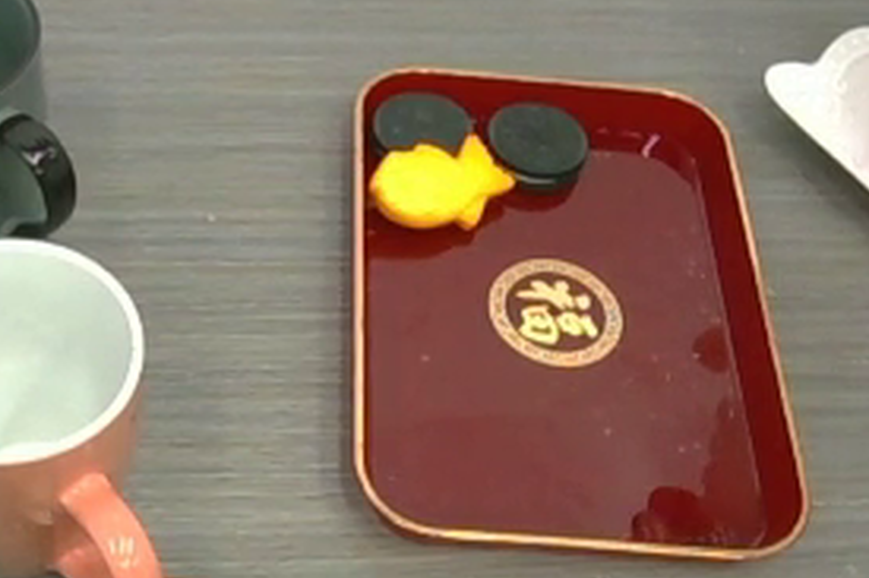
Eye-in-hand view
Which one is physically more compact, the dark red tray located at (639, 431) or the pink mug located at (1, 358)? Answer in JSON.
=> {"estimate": "pink mug"}
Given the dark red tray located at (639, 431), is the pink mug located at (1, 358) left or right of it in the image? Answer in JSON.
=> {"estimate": "left"}
